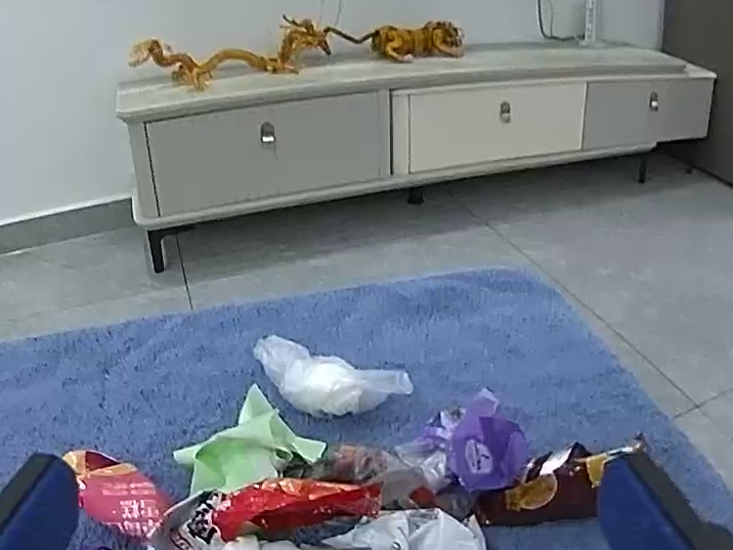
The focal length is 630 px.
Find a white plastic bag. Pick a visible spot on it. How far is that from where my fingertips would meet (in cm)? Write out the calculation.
Where the fingertips would meet: pixel (337, 437), depth ~ 13.1 cm
White plastic bag: pixel (324, 385), depth ~ 35.1 cm
Ahead = object depth - fingertip depth = 35.1 - 13.1 = 22.0 cm
Right of the fingertips ~ -0.8 cm
Down from the fingertips ~ 2.8 cm
Total distance = sqrt(ahead**2 + right**2 + down**2) = sqrt(22.0**2 + (-0.8)**2 + 2.8**2) = 22.2 cm
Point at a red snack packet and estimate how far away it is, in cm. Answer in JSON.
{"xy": [298, 503], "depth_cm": 24.9}
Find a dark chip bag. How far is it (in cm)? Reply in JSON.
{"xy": [549, 491], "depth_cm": 27.8}
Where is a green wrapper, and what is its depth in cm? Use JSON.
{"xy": [247, 441], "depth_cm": 29.3}
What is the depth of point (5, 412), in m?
0.38
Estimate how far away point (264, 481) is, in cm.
26.2
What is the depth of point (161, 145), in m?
1.35
